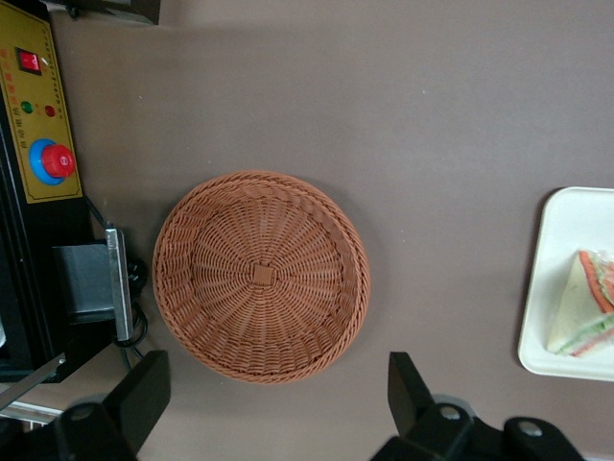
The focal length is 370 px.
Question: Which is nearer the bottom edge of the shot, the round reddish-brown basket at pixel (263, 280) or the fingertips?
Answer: the fingertips

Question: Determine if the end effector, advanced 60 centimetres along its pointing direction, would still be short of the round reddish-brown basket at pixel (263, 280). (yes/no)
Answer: no

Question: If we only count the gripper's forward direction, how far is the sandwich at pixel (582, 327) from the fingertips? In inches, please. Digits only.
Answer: 10.6

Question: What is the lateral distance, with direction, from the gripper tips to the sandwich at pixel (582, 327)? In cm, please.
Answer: right: 34.4

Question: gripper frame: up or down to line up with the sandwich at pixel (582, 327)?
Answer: down

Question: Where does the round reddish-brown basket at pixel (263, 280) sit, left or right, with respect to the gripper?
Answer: left

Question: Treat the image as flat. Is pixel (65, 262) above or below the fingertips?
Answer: above

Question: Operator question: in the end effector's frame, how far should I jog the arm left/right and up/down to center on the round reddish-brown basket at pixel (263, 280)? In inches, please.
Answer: left: 2.0; down: 2.8

